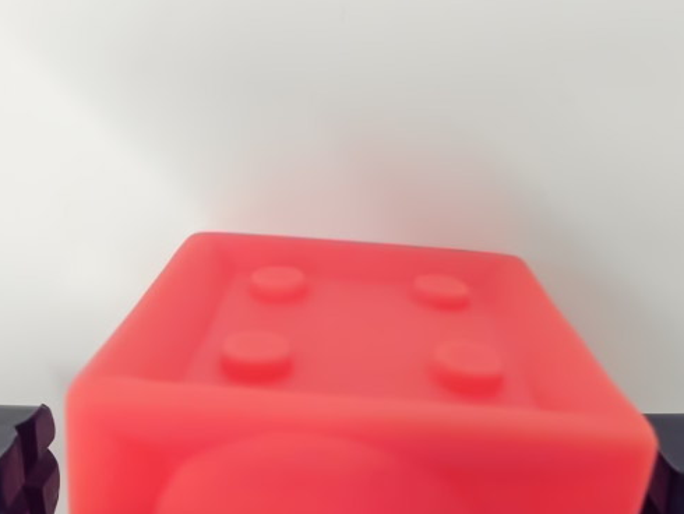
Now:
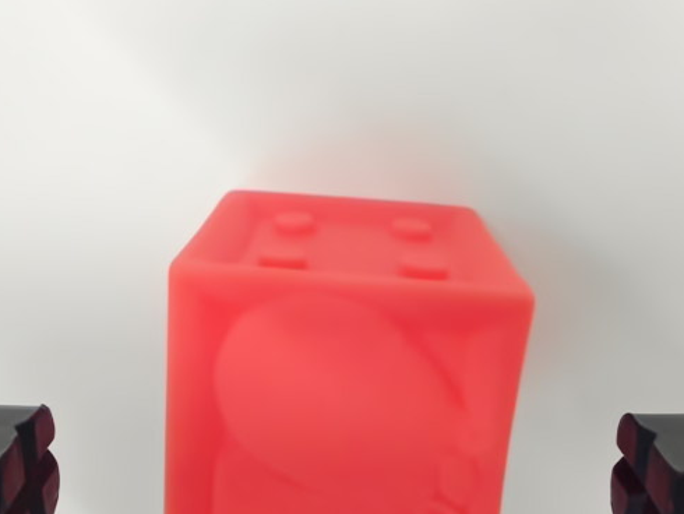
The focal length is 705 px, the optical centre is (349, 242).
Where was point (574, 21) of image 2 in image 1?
[667, 7]
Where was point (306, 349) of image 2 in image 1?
[289, 512]
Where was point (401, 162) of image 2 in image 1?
[426, 197]
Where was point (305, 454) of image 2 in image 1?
out of view
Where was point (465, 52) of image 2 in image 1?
[516, 49]
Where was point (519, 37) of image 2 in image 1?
[592, 28]
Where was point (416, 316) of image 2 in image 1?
[462, 462]
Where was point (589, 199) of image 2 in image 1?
[679, 246]
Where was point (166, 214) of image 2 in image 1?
[113, 263]
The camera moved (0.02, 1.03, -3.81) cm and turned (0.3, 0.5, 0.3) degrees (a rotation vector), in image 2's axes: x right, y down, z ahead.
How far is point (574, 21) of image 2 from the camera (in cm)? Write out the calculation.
Same point in image 1: (667, 7)
Lens distortion: small
Without the rotation = (667, 7) rotated by (-0.3, -0.5, -0.3) degrees = (658, 10)
Disparity in x = 658 - 574 = 84 px
Pixels from centre = 658 - 349 = 309 px
Depth = (focal length · move right - pixels from centre · move ahead) / disparity = (705 · 0.02 - 309 · (-3.81)) / 84 = (14.1 - (-1177.29)) / 84 = 1191.39 / 84 = 14.2 cm
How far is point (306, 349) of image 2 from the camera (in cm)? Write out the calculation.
Same point in image 1: (289, 512)
Lens distortion: small
Without the rotation = (289, 512) rotated by (-0.3, -0.5, -0.3) degrees = (284, 517)
Disparity in y = 517 - 349 = 168 px
Pixels from centre = 517 - 242 = 275 px
Depth = (focal length · move down - pixels from centre · move ahead) / disparity = (705 · 1.03 - 275 · (-3.81)) / 168 = (726.15 - (-1047.75)) / 168 = 1773.9 / 168 = 10.6 cm
